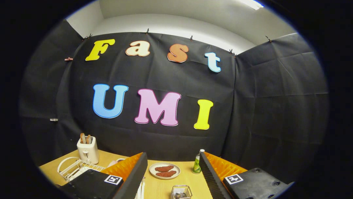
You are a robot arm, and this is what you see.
The picture puts the point at (x=114, y=131) at a depth of 70.6 cm.
Going straight from the point at (x=189, y=72) to the point at (x=259, y=73) covers 70.7 cm.
The estimated distance from the point at (x=114, y=131) to the point at (x=208, y=35) is 165.9 cm.
The straight-line distance between the point at (x=166, y=75) and the point at (x=94, y=58) is 76.3 cm.
Of the point at (x=94, y=58) and the point at (x=208, y=35), the more distant from the viewpoint is the point at (x=208, y=35).
